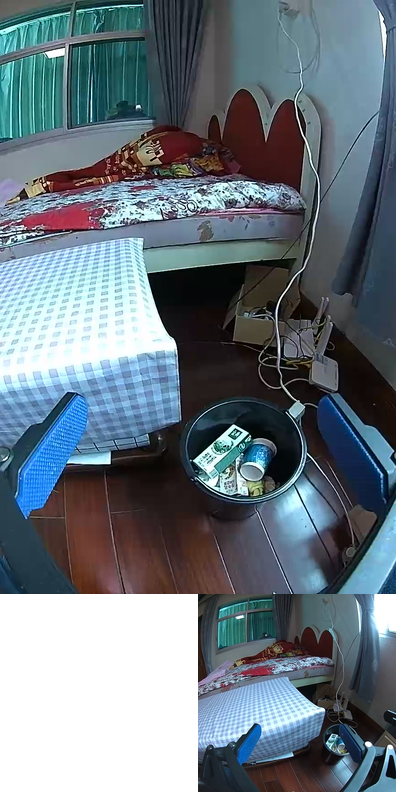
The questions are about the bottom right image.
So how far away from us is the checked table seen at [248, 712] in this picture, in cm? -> From the lens, the checked table seen at [248, 712] is about 41.3 cm away.
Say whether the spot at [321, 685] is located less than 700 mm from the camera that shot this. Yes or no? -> no
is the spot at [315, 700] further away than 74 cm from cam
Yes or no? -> yes
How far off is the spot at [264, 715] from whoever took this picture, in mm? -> From the lens, the spot at [264, 715] is about 394 mm away.
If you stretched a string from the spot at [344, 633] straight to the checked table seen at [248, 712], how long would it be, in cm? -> Measured in 3D, the distance from the spot at [344, 633] to the checked table seen at [248, 712] is 125.3 cm.
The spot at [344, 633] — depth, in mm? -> The z-distance from the camera to the spot at [344, 633] is 862 mm.
